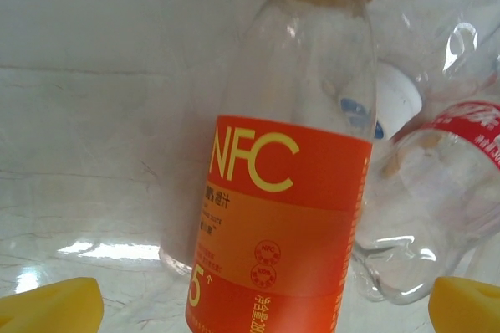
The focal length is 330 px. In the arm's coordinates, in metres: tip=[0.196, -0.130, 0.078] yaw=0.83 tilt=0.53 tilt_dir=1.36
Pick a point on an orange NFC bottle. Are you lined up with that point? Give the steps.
Orange NFC bottle: at (280, 245)
Where the gripper would land: (256, 284)
Gap right in the picture ≈ 0.007 m
Gap up in the picture ≈ 0.012 m
Picture right, in the arm's axes = (cos(yaw), sin(yaw)) = (cos(0.83), sin(0.83)) = (0.675, 0.738)
Picture up, in the arm's axes = (-sin(yaw), cos(yaw)) = (-0.738, 0.675)
Move = gap right · picture right + gap up · picture up = 0.007 · (0.675, 0.738) + 0.012 · (-0.738, 0.675) = (-0.004, 0.013) m
Goal = tip + move = (0.196, -0.130) + (-0.004, 0.013) = (0.192, -0.117) m
Distance to move = √((-0.004)² + 0.013²) = 0.014 m
Lined up (within 0.02 m)? 0.014 < 0.02, so yes
